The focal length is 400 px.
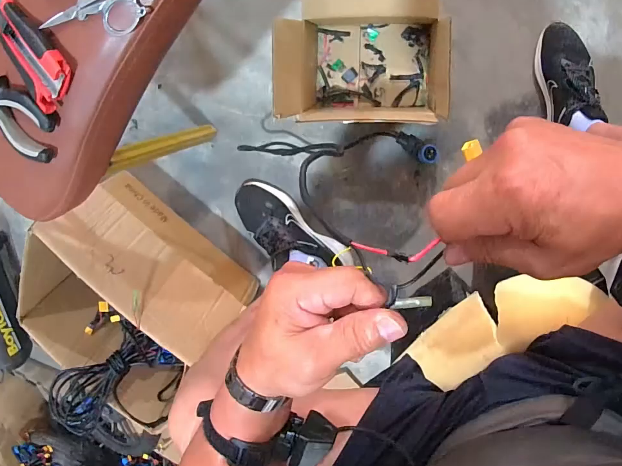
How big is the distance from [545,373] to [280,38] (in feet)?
1.756

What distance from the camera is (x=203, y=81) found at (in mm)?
699

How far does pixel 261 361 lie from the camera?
0.240 metres

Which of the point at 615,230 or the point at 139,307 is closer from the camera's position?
the point at 615,230

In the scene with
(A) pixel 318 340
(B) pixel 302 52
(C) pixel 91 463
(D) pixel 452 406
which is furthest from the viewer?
(C) pixel 91 463

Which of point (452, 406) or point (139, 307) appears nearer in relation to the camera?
point (452, 406)

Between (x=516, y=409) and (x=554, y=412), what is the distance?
0.045m

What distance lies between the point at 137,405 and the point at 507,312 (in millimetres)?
725

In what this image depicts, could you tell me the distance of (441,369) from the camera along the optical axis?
1.615 ft

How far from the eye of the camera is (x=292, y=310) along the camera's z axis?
23.3cm

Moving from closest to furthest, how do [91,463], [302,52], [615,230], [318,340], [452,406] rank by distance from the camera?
[615,230], [318,340], [452,406], [302,52], [91,463]

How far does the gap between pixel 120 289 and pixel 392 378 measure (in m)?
0.433

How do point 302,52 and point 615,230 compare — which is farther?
point 302,52

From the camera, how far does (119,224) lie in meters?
0.633

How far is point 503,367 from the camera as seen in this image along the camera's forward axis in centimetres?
40.9

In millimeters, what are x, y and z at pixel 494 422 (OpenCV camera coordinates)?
(186, 202, 349)

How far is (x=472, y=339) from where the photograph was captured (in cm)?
47.2

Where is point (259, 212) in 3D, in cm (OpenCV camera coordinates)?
(-9.4, -3.8, 72.4)

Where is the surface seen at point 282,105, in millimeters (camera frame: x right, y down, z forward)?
(-43, -174, 525)

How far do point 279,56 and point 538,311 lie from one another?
1.560ft

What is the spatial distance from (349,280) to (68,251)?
53.9 cm

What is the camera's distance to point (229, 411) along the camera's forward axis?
0.924ft

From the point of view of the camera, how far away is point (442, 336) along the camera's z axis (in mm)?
509
